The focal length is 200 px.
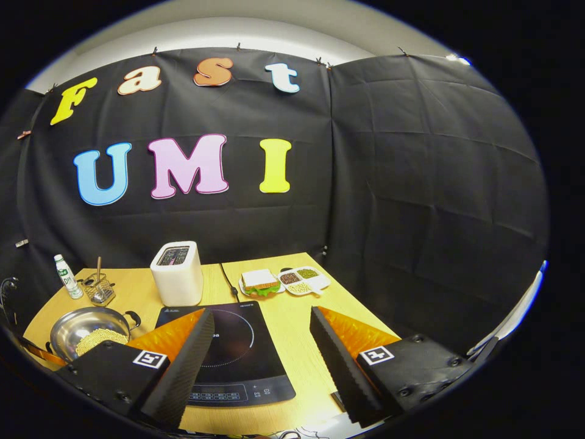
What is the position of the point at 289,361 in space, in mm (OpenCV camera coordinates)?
(11, 331, 309)

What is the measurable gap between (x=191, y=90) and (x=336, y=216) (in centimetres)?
109.1

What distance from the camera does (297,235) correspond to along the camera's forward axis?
3.599 ft

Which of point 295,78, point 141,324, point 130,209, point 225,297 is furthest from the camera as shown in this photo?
point 295,78

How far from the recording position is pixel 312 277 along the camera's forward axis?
646 mm

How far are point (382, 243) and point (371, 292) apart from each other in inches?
12.22

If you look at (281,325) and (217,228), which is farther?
(217,228)

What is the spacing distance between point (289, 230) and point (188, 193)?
56.6 centimetres

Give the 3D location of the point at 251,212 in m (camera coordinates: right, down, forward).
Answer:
(-0.199, -0.040, 0.955)

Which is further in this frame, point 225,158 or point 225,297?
point 225,158

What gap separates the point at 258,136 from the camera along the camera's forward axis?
34.32 inches

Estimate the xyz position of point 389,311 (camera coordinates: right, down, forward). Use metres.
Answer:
(0.531, 0.530, 0.837)

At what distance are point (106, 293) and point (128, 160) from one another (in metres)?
0.67

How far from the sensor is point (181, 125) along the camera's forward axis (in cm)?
70.1

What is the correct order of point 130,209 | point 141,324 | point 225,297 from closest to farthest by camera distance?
point 141,324, point 225,297, point 130,209

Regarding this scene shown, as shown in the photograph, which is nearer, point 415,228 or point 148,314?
point 148,314

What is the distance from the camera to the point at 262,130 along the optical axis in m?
0.87

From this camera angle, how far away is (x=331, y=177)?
1103 mm

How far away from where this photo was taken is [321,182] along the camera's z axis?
3.571ft

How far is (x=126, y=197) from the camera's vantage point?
26.07 inches

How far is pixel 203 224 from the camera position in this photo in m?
0.86

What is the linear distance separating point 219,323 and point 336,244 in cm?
86.2

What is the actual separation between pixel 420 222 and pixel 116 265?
1465 mm
